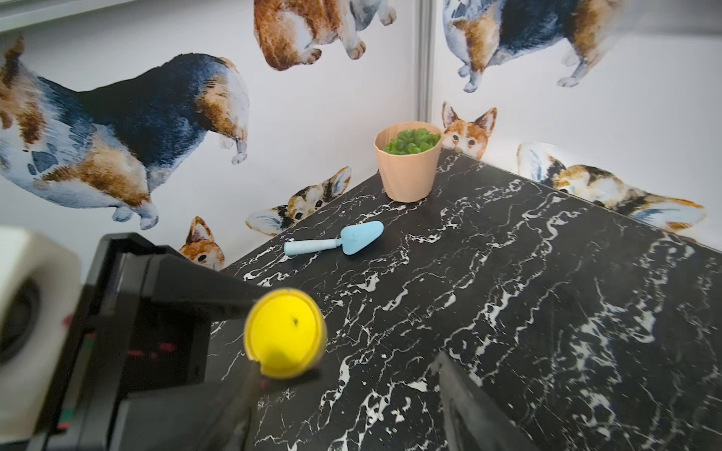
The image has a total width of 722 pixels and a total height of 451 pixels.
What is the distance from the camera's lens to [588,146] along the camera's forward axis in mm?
474

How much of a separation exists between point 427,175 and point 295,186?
294mm

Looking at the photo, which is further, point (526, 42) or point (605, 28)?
point (526, 42)

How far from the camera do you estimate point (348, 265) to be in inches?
18.31

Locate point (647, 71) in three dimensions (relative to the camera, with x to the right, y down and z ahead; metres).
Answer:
(0.445, -0.218, 0.378)

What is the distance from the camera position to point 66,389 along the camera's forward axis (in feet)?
0.29

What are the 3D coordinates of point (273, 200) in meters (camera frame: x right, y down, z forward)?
(-0.173, -0.058, 0.570)

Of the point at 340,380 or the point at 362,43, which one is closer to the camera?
the point at 340,380

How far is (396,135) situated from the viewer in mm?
545

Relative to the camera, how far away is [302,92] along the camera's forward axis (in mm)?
496

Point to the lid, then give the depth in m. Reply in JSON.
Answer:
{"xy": [284, 335], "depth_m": 0.098}

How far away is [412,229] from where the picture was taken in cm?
49.7

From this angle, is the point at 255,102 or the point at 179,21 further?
the point at 255,102

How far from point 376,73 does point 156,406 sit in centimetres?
62.6

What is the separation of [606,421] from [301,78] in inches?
24.66

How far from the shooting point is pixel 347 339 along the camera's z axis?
37.5 cm

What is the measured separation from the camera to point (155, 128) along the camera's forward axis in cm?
39.2

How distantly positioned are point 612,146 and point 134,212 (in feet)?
2.75
